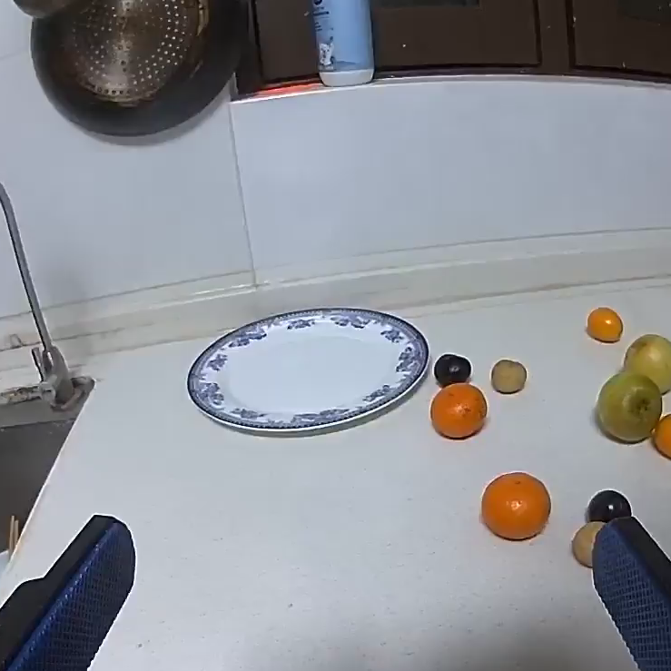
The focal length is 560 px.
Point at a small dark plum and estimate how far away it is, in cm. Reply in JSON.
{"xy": [452, 366], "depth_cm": 46.2}
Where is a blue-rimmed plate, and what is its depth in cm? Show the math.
Position in the image: (326, 366)
Opposite edges: (187, 383), (428, 359)
Size in pixels = sqrt((428 - 187)^2 + (383 - 359)^2) = 242 px
Real size ≈ 21.9 cm
Depth = focal length * real size / size in pixels = 560 * 21.9 / 242 = 50.7 cm
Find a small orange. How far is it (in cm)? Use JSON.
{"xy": [513, 501], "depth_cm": 30.0}
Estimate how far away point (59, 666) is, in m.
0.070
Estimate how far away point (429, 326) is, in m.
0.580
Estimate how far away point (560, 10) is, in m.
0.565
